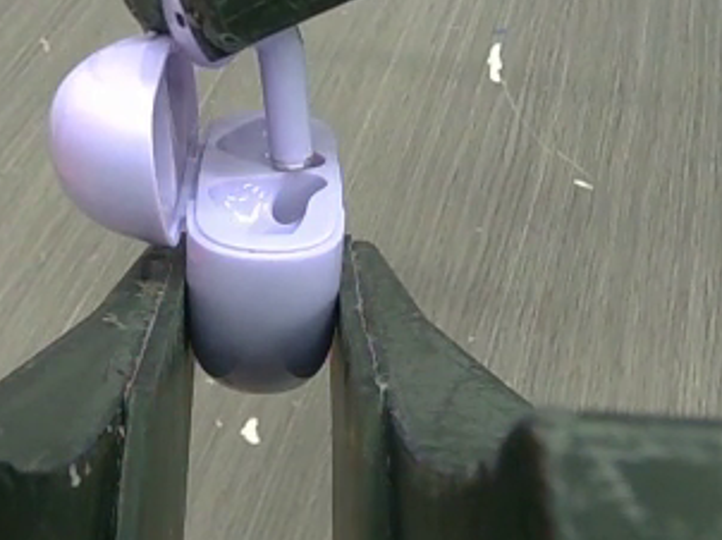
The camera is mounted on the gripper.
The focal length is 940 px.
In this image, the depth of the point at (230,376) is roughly 0.12 meters.
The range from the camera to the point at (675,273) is 0.39 meters.
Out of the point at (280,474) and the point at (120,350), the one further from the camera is the point at (280,474).
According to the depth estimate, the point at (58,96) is 0.11 meters from the camera.
